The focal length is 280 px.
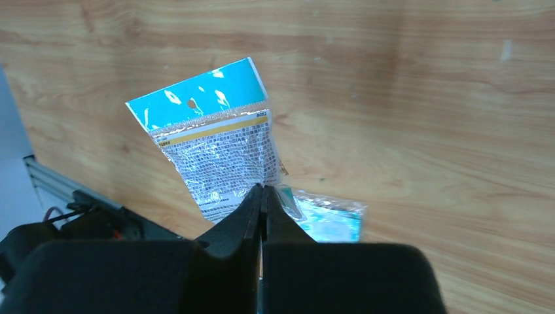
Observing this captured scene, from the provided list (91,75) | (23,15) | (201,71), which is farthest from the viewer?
(23,15)

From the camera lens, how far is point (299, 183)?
0.263 m

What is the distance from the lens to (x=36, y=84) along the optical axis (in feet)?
1.555

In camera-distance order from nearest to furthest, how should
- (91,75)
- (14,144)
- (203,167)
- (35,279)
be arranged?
(35,279), (203,167), (91,75), (14,144)

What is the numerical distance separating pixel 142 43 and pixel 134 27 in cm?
1.8

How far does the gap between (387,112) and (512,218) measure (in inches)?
4.21

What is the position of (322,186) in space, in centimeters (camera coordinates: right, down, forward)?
(4.3, 2.8, 25.2)

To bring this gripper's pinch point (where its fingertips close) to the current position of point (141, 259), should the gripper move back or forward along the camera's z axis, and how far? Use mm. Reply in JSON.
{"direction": "back", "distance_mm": 117}

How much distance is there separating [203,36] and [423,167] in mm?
218

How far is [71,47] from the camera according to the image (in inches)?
14.88

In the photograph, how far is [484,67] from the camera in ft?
0.540

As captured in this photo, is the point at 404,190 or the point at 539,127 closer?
the point at 539,127

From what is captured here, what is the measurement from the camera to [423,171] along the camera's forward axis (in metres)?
0.203

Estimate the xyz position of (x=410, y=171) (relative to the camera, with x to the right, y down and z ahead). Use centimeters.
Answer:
(10.1, 1.2, 20.8)

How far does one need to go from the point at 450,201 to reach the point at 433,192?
13 mm

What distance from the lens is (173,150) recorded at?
0.494ft

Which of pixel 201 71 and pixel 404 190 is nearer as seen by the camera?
pixel 404 190

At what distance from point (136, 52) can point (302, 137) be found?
218mm

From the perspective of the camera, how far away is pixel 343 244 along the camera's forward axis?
0.111 ft

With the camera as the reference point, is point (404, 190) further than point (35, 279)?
Yes

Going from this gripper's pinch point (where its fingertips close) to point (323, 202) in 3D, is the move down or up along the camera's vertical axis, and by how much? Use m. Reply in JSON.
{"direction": "down", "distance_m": 0.023}

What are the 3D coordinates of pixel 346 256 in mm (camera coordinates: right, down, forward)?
(8, 12, 33)

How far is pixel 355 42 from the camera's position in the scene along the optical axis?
0.196m

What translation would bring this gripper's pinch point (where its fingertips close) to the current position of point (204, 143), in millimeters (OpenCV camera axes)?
(-30, -26, -4)

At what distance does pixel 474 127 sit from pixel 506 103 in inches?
0.82

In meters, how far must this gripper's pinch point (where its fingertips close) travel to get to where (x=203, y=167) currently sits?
0.035

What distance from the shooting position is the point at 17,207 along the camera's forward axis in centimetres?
64.0
